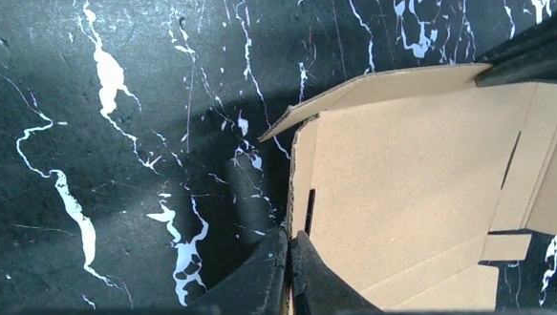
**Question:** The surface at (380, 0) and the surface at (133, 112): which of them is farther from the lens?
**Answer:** The surface at (380, 0).

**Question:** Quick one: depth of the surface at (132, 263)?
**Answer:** 20.8 cm.

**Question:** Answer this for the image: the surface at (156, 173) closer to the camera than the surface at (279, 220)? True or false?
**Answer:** True.

